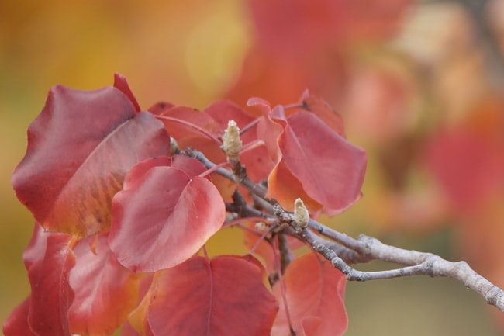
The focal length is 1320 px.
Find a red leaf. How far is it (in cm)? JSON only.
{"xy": [84, 156], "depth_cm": 53.4}
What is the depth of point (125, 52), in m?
0.945
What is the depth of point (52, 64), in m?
0.945
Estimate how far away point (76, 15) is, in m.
0.933
